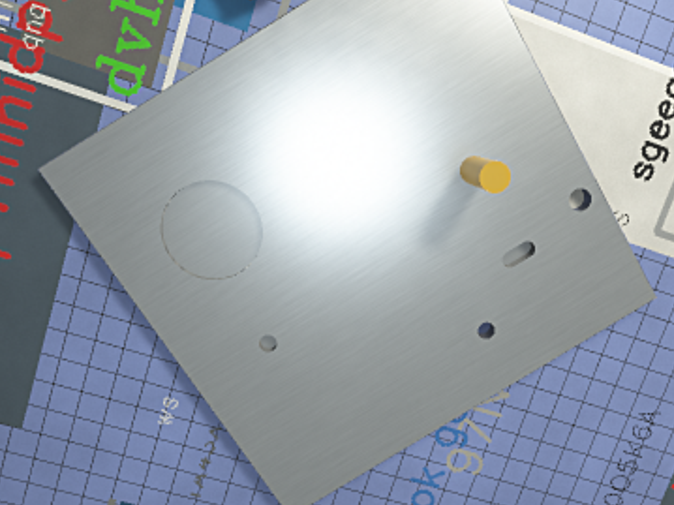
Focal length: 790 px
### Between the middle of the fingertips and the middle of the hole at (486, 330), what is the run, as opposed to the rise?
8.6cm

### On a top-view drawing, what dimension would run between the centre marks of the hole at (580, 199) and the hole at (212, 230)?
17.0cm

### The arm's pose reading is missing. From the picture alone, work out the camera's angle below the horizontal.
81°

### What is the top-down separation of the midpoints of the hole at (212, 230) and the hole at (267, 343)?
5.8cm

